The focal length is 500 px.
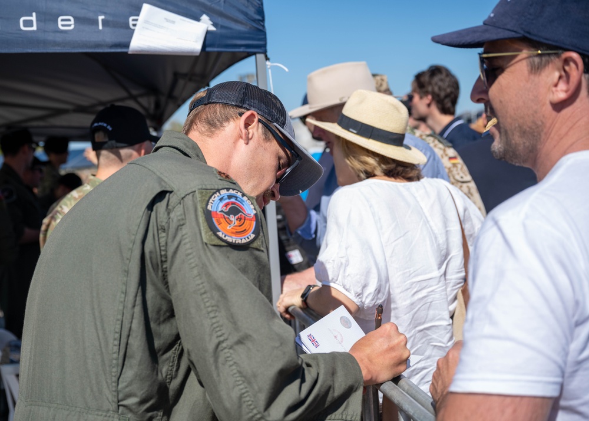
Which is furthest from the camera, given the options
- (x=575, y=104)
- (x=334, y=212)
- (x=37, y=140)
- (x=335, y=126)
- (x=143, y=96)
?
(x=37, y=140)

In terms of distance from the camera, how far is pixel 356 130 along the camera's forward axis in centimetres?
244

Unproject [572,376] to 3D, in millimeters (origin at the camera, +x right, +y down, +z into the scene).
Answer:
(516, 307, 933)

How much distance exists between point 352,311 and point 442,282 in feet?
1.46

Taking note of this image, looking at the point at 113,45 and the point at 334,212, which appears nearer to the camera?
the point at 334,212

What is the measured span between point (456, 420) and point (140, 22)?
2.41m

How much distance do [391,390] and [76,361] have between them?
851 mm

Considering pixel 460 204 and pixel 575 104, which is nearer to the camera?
pixel 575 104

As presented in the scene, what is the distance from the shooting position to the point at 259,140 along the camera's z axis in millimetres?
1593

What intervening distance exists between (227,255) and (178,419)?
480 millimetres

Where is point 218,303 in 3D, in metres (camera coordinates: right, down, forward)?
(-0.18, 0.21, 1.16)

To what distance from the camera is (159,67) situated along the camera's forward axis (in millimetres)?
5219

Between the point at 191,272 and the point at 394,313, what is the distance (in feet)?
3.84

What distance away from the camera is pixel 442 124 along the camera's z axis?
5.12 metres

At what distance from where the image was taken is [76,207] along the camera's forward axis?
4.57 ft

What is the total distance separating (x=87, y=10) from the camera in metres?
2.57

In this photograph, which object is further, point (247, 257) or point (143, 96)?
point (143, 96)

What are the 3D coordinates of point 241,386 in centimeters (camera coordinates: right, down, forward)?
(-12, 40, 113)

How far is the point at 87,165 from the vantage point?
45.4ft

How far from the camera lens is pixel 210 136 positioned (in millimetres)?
1569

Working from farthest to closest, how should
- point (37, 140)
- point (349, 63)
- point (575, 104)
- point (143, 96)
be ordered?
1. point (37, 140)
2. point (143, 96)
3. point (349, 63)
4. point (575, 104)

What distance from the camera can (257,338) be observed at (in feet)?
3.77

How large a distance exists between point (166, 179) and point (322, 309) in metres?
1.06
